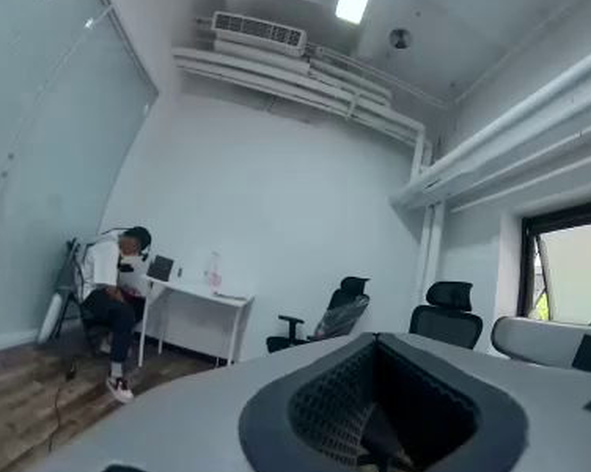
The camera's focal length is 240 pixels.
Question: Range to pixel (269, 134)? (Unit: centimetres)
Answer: 260.9 centimetres

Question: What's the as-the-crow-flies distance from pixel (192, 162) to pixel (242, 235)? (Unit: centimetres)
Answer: 95.9 centimetres

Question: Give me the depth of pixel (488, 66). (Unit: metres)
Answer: 1.520 metres

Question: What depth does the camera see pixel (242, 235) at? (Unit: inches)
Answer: 96.9 inches

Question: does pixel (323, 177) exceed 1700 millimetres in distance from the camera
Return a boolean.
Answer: True

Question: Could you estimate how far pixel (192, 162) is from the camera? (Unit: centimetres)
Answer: 254.0 centimetres

